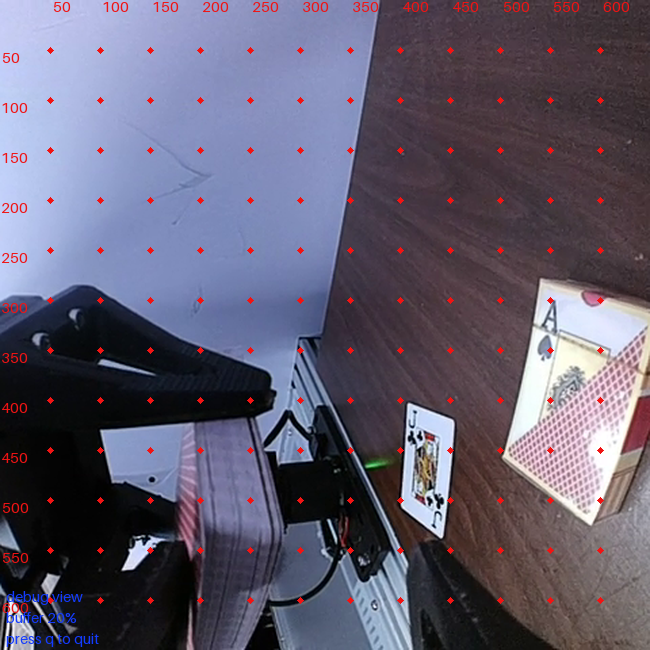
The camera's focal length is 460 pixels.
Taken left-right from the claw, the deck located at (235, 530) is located 1.3 centimeters left.
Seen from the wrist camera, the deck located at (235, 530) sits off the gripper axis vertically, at 1.8 centimeters up.
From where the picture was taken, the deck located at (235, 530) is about 8.1 centimeters away.
